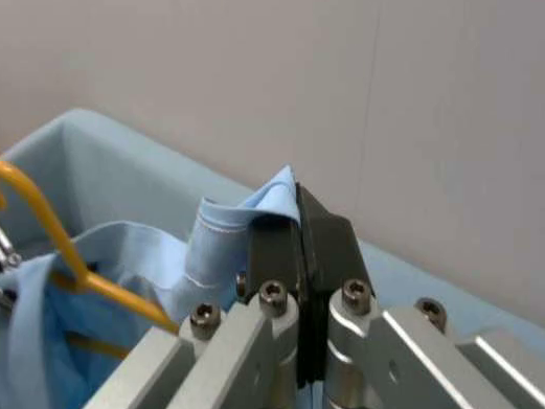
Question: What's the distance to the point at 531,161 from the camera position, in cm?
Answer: 49.6

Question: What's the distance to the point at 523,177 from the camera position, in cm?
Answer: 50.8

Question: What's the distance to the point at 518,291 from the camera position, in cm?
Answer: 55.2

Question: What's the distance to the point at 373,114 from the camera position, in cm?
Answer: 60.8

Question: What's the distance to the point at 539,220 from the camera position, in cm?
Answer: 51.1

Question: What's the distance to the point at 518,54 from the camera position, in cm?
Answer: 47.3

